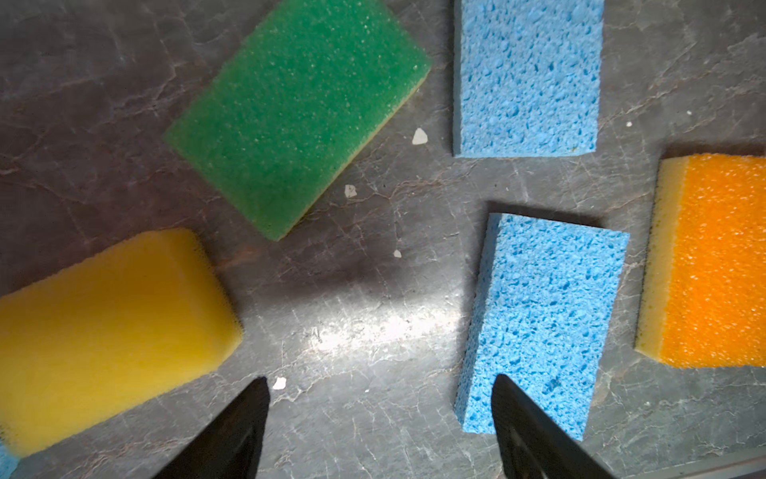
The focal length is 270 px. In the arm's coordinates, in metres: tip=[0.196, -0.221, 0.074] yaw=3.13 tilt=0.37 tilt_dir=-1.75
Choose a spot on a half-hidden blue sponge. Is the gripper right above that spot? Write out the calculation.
Half-hidden blue sponge: at (551, 265)
Going straight down, the gripper lands at: (369, 316)
Error right in the picture ≈ 0.101 m
Error up in the picture ≈ 0.031 m
Picture right, in the arm's axes = (cos(yaw), sin(yaw)) = (cos(3.13), sin(3.13)) = (-1.000, 0.012)
Picture up, in the arm's axes = (-sin(yaw), cos(yaw)) = (-0.012, -1.000)
Move = error right · picture right + error up · picture up = 0.101 · (-1.000, 0.012) + 0.031 · (-0.012, -1.000) = (-0.101, -0.030) m
Target = tip + move = (0.196, -0.221) + (-0.101, -0.030) = (0.095, -0.251) m
Length of the move = √((-0.101)² + (-0.030)²) = 0.105 m
Lined up (within 0.02 m)? 0.105 ≥ 0.02, so no
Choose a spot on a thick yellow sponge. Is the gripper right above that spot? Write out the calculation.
Thick yellow sponge: at (123, 326)
Going straight down, the gripper lands at: (369, 316)
Error right in the picture ≈ -0.116 m
Error up in the picture ≈ 0.009 m, ignoring height (the point only appears below the landing spot because of the viewpoint)
Picture right, in the arm's axes = (cos(yaw), sin(yaw)) = (cos(3.13), sin(3.13)) = (-1.000, 0.012)
Picture up, in the arm's axes = (-sin(yaw), cos(yaw)) = (-0.012, -1.000)
Move = error right · picture right + error up · picture up = -0.116 · (-1.000, 0.012) + 0.009 · (-0.012, -1.000) = (0.116, -0.010) m
Target = tip + move = (0.196, -0.221) + (0.116, -0.010) = (0.312, -0.231) m
Length of the move = √(0.116² + (-0.010)²) = 0.116 m
Lined up (within 0.02 m)? 0.116 ≥ 0.02, so no
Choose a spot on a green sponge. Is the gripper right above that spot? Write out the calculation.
Green sponge: at (328, 67)
Going straight down, the gripper lands at: (369, 316)
Error right in the picture ≈ -0.019 m
Error up in the picture ≈ 0.124 m
Picture right, in the arm's axes = (cos(yaw), sin(yaw)) = (cos(3.13), sin(3.13)) = (-1.000, 0.012)
Picture up, in the arm's axes = (-sin(yaw), cos(yaw)) = (-0.012, -1.000)
Move = error right · picture right + error up · picture up = -0.019 · (-1.000, 0.012) + 0.124 · (-0.012, -1.000) = (0.018, -0.124) m
Target = tip + move = (0.196, -0.221) + (0.018, -0.124) = (0.214, -0.345) m
Length of the move = √(0.018² + (-0.124)²) = 0.125 m
Lined up (within 0.02 m)? 0.125 ≥ 0.02, so no
